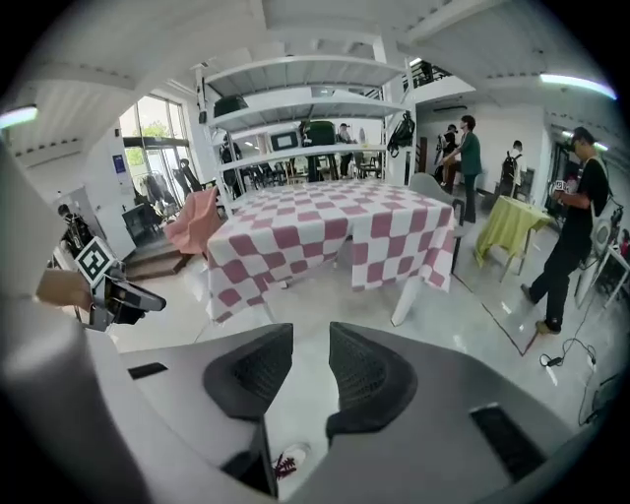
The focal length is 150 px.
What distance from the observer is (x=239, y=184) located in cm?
171.5

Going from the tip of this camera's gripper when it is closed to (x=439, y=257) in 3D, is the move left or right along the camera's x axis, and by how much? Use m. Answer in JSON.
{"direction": "right", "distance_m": 0.516}

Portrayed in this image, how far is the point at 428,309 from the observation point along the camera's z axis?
865mm

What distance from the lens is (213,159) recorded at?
1.076m

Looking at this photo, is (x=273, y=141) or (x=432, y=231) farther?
(x=273, y=141)

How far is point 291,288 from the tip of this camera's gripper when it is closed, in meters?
1.161

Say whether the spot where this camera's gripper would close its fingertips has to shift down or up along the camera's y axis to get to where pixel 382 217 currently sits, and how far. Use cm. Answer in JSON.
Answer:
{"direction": "up", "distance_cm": 14.4}

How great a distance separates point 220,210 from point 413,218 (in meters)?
3.367

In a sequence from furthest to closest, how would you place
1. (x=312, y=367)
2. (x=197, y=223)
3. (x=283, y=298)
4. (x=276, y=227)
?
(x=197, y=223)
(x=283, y=298)
(x=312, y=367)
(x=276, y=227)

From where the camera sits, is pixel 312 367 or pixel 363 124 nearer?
pixel 312 367

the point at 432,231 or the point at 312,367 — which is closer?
the point at 432,231

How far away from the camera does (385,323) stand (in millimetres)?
855

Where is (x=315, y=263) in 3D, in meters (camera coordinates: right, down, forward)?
(0.010, 0.044, 0.460)

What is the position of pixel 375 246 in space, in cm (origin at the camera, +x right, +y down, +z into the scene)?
(19.0, -0.8, 42.7)

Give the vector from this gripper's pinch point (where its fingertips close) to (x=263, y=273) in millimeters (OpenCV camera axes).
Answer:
(-151, 25, 358)

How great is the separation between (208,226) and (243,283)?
1529 millimetres

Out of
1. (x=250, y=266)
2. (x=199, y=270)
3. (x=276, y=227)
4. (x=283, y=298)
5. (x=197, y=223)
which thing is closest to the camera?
(x=276, y=227)

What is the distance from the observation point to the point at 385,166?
1.804 meters

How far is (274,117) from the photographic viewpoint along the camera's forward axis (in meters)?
1.275

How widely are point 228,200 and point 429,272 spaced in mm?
1647

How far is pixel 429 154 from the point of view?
3.784 metres

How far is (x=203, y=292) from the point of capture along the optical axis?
1.278 metres

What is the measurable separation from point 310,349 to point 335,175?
2.372m

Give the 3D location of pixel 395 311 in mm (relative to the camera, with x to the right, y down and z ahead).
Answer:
(509, 384, 807)

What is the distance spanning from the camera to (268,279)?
1.584ft

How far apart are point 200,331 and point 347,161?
17.046ft

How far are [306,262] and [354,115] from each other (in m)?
1.986
